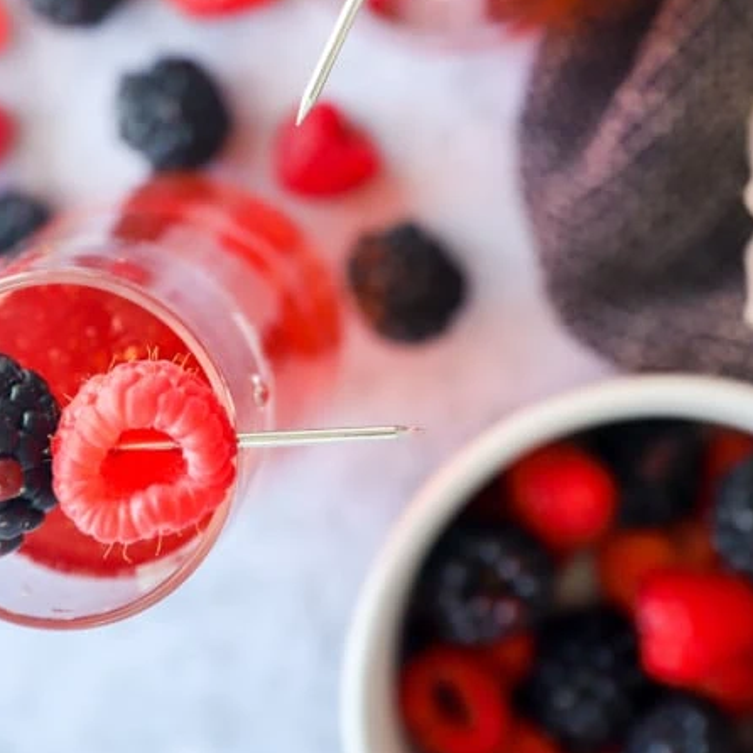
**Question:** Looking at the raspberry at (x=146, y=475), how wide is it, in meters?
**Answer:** roughly 0.025m

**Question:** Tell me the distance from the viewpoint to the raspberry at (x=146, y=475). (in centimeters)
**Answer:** 35.9cm, roughly.

